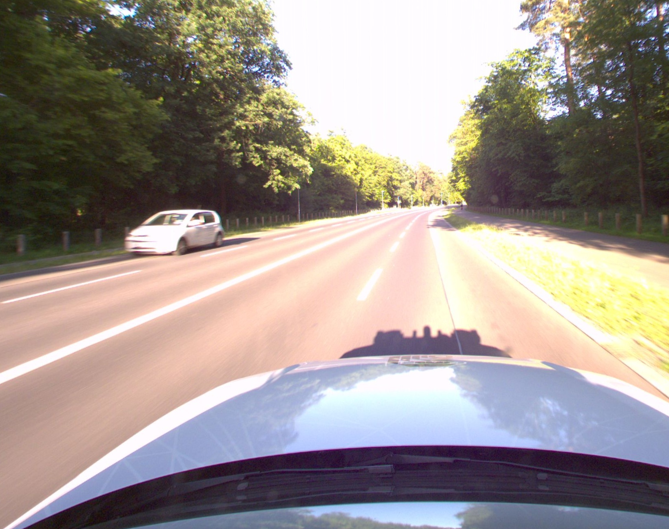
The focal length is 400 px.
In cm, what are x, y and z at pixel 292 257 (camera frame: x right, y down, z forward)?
(-113, -24, 1222)

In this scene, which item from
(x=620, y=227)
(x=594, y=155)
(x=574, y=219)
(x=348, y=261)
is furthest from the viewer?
(x=574, y=219)

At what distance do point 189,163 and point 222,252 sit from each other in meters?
18.0

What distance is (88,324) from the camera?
6.23 m

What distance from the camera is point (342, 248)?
1402 centimetres

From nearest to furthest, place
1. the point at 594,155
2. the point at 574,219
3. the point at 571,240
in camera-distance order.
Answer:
the point at 571,240 → the point at 594,155 → the point at 574,219

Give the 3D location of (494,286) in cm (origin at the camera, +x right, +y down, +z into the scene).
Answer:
(293, 43, 692)

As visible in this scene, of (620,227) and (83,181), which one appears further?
(83,181)

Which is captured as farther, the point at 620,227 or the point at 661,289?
the point at 620,227

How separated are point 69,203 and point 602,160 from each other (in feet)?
84.9

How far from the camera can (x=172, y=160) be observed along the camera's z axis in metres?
26.3

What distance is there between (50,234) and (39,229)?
1.29 feet

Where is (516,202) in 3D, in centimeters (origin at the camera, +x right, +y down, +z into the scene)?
(1821, -597, 3658)

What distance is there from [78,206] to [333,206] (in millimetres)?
49024

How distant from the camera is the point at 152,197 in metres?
31.9

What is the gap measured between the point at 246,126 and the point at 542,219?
22.2 m

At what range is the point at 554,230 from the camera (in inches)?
671

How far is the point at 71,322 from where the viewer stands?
20.9 feet

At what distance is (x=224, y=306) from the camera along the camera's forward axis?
671 centimetres

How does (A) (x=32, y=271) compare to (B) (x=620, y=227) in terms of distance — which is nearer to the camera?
(A) (x=32, y=271)

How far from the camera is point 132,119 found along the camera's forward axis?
2034cm

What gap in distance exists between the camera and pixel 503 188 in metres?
42.0

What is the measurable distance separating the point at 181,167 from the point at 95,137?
9884 millimetres
